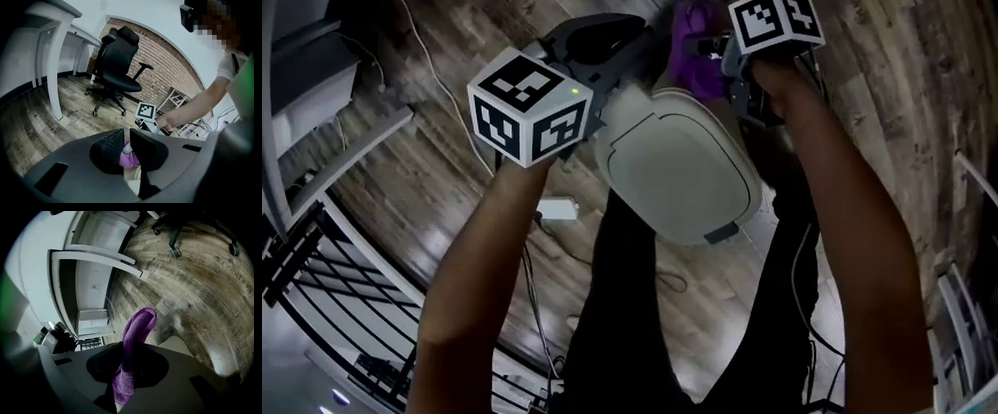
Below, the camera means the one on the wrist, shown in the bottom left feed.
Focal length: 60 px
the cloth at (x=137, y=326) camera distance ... 10.0 centimetres
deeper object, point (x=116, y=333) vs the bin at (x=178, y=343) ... Point (x=116, y=333)
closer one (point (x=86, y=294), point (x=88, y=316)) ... Point (x=86, y=294)
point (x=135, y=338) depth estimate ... 9.5 centimetres
